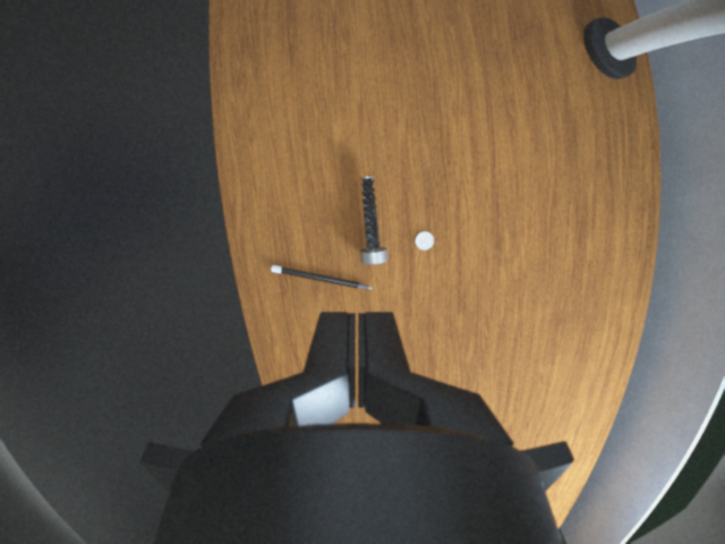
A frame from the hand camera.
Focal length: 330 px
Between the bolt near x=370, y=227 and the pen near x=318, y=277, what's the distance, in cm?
Around 8.5cm.

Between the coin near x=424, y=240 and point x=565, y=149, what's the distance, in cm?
Around 21.9cm.

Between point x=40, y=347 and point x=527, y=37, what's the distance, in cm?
Around 255.3cm.

